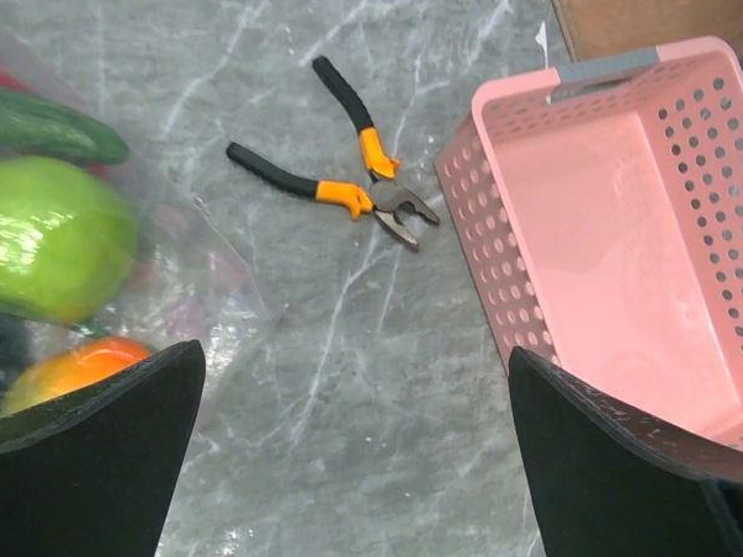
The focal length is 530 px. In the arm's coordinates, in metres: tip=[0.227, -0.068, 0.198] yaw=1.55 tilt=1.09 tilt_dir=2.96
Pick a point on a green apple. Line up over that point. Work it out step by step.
Green apple: pixel (42, 232)
Where the gripper would land: (273, 371)
Error right in the image ≈ -0.112 m
Error up in the image ≈ 0.056 m
Image right, in the arm's axes = (cos(yaw), sin(yaw)) = (cos(1.55), sin(1.55)) = (0.021, 1.000)
Image up, in the arm's axes = (-sin(yaw), cos(yaw)) = (-1.000, 0.021)
Move = error right · image right + error up · image up = -0.112 · (0.021, 1.000) + 0.056 · (-1.000, 0.021) = (-0.058, -0.111) m
Target = tip + move = (0.227, -0.068) + (-0.058, -0.111) = (0.169, -0.179) m
Distance to move = √((-0.058)² + (-0.111)²) = 0.125 m
Lined up to begin with (within 0.02 m)? 0.125 ≥ 0.02, so no
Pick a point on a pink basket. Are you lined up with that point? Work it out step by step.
Pink basket: pixel (641, 266)
Where the gripper would land: (273, 371)
Error right in the image ≈ 0.281 m
Error up in the image ≈ 0.087 m
Image right, in the arm's axes = (cos(yaw), sin(yaw)) = (cos(1.55), sin(1.55)) = (0.021, 1.000)
Image up, in the arm's axes = (-sin(yaw), cos(yaw)) = (-1.000, 0.021)
Move = error right · image right + error up · image up = 0.281 · (0.021, 1.000) + 0.087 · (-1.000, 0.021) = (-0.081, 0.283) m
Target = tip + move = (0.227, -0.068) + (-0.081, 0.283) = (0.146, 0.215) m
Distance to move = √((-0.081)² + 0.283²) = 0.294 m
Lined up (within 0.02 m)? 0.294 ≥ 0.02, so no
